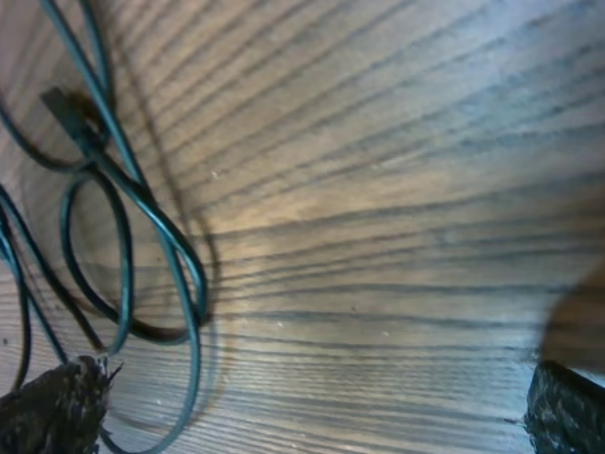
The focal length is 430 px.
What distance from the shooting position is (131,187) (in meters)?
0.16

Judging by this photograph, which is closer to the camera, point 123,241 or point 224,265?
point 224,265

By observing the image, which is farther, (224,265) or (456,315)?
(224,265)

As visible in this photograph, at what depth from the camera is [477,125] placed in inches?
3.68

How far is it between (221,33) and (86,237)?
5.24 inches

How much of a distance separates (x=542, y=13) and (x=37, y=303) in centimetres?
30.4

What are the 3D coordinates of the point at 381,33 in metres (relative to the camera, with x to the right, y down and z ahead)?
(0.019, -0.046, 0.100)

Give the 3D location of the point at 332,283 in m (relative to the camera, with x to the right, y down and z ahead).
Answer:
(0.010, 0.017, 0.132)

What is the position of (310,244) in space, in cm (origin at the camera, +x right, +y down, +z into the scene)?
(0.3, 0.5, 13.2)

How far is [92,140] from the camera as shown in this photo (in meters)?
0.17

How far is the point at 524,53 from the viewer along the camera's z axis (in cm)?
8.4

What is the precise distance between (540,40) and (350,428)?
0.13 metres

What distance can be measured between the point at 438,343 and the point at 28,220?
234 mm

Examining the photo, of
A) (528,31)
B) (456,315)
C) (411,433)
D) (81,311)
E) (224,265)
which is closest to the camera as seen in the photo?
(528,31)

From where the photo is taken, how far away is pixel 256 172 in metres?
0.14

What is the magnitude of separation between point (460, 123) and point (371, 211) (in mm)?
33

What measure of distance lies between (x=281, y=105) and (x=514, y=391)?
99 mm

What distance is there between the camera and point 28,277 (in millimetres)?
273

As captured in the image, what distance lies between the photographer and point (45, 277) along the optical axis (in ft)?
0.83

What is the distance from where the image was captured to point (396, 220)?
0.369 ft

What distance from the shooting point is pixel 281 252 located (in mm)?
140

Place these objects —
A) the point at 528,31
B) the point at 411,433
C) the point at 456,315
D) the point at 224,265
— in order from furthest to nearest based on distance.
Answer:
the point at 224,265
the point at 411,433
the point at 456,315
the point at 528,31
